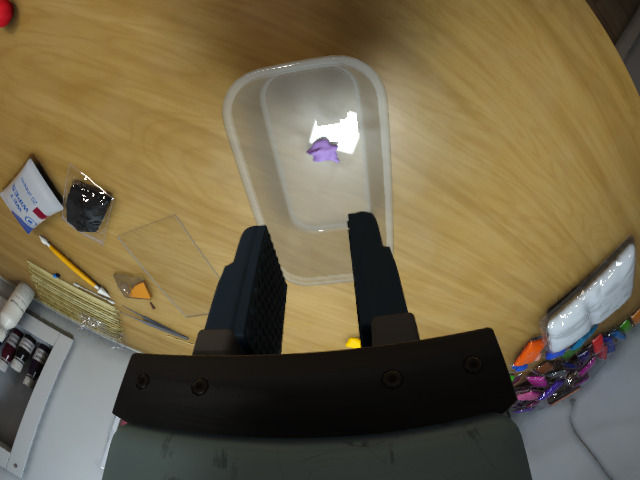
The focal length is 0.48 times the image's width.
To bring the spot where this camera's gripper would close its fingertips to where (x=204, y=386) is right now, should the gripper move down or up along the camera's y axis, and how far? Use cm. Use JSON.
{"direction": "down", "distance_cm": 2.8}

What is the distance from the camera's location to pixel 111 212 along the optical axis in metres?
0.268

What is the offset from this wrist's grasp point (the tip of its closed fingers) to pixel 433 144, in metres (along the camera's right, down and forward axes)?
(0.092, -0.081, 0.091)

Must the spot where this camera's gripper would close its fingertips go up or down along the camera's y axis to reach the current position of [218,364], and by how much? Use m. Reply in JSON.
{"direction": "down", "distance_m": 0.024}

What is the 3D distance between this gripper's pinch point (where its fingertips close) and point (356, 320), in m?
0.261

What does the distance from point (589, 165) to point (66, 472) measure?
777mm

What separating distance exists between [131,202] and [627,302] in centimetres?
81.5

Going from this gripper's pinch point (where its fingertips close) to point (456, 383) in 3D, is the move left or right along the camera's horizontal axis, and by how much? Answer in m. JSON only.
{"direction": "right", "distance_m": 0.030}

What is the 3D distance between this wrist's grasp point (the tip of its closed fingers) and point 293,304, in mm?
232

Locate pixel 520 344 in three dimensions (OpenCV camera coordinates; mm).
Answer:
(347, 181, 430)

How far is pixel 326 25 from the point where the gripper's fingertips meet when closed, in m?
0.153

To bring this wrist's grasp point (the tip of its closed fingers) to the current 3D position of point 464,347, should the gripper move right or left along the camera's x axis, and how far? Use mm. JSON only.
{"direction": "right", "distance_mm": 34}

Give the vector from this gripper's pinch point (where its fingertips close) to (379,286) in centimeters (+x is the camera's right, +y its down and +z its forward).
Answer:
(1.9, 0.7, -4.6)

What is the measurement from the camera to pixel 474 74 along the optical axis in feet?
0.600

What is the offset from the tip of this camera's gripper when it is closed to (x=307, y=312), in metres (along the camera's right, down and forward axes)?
(-0.013, 0.081, 0.229)

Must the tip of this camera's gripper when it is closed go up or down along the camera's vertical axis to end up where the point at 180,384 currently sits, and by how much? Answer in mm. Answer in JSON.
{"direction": "down", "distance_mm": 29}

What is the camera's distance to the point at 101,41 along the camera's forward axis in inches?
6.34

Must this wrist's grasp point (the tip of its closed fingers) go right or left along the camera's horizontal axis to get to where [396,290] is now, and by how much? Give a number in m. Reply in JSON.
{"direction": "right", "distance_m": 0.024}

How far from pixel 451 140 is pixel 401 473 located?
0.232 metres

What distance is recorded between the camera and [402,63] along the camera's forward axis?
0.602 ft
